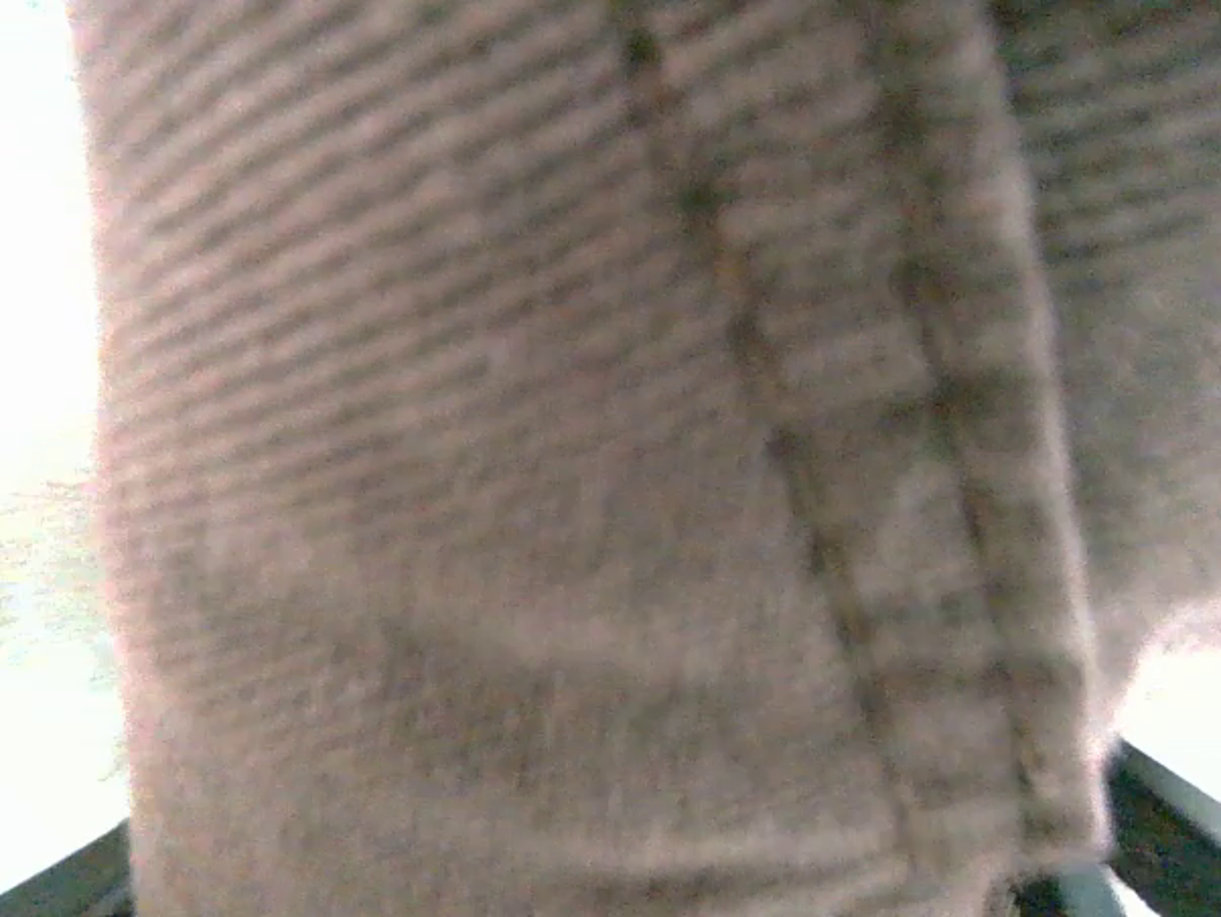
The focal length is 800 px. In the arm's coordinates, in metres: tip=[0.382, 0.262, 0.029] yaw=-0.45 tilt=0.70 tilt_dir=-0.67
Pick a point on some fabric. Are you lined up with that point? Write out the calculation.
Fabric: at (858, 252)
Going straight down, the gripper lands at: (673, 724)
Gap right in the image ≈ 0.015 m
Gap up in the image ≈ 0.056 m
Image right, in the arm's axes = (cos(yaw), sin(yaw)) = (cos(-0.45), sin(-0.45)) = (0.900, -0.435)
Image up, in the arm's axes = (-sin(yaw), cos(yaw)) = (0.435, 0.900)
Move = gap right · image right + gap up · image up = 0.015 · (0.900, -0.435) + 0.056 · (0.435, 0.900) = (0.038, 0.044) m
Target = tip + move = (0.382, 0.262) + (0.038, 0.044) = (0.420, 0.306) m
Length of the move = √(0.038² + 0.044²) = 0.058 m
Lined up (within 0.02 m)? 0.058 ≥ 0.02, so no
